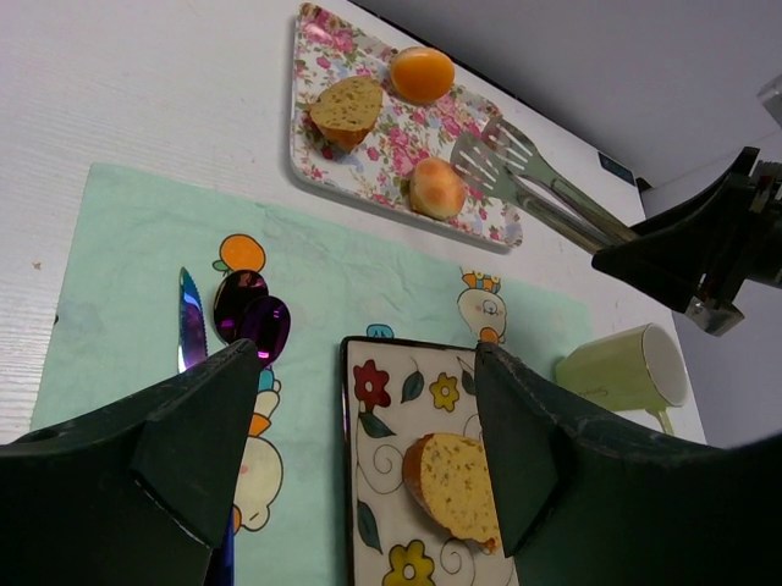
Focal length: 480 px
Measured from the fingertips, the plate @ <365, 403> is 0.234 metres away.
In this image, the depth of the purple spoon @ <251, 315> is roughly 0.336 metres.
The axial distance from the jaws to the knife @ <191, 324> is 0.111 metres.
